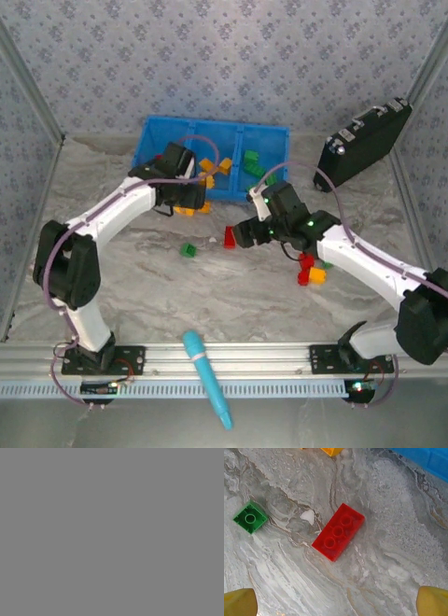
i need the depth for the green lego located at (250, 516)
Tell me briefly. Along the camera's viewing axis, the green lego located at (250, 516) is 10 in out.
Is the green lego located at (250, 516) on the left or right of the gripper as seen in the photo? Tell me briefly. The green lego located at (250, 516) lies to the gripper's left.
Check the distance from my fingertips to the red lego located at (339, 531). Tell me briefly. Right now, the red lego located at (339, 531) is 5 in from the gripper tips.
